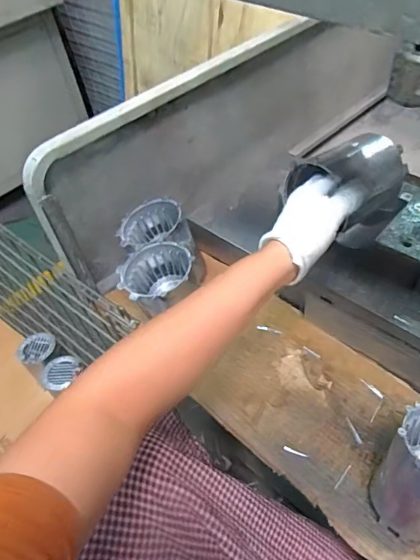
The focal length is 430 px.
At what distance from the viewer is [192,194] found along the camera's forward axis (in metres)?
0.77

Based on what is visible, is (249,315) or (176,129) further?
(176,129)

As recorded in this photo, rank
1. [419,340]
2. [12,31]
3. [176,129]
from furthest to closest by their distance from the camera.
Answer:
1. [12,31]
2. [176,129]
3. [419,340]

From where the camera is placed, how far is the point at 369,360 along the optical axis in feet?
1.84

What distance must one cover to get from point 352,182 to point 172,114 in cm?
35.0

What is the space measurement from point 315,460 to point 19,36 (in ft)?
6.66

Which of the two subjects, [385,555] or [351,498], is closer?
[385,555]

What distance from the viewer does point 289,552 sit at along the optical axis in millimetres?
469

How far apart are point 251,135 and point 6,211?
1641 mm

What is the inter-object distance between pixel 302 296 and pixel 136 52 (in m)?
1.56

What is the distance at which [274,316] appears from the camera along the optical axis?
0.63m

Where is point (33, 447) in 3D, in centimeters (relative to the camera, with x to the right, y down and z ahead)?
(-12.4, 11.8, 30.0)

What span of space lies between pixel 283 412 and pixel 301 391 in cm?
3.9

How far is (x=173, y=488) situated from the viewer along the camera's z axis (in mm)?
418

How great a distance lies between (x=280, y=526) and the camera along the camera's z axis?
19.03 inches

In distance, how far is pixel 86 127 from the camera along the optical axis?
0.60 m

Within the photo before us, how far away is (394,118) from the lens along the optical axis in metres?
1.08

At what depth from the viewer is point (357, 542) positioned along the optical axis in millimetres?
409

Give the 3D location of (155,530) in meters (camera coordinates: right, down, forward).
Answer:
(-0.054, 0.246, 0.398)

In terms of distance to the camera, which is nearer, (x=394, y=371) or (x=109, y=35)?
(x=394, y=371)

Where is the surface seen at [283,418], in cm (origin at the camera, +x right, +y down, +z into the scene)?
(9.3, 17.5, 51.4)

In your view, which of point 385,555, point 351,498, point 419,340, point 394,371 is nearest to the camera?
point 385,555

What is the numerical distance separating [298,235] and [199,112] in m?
0.39
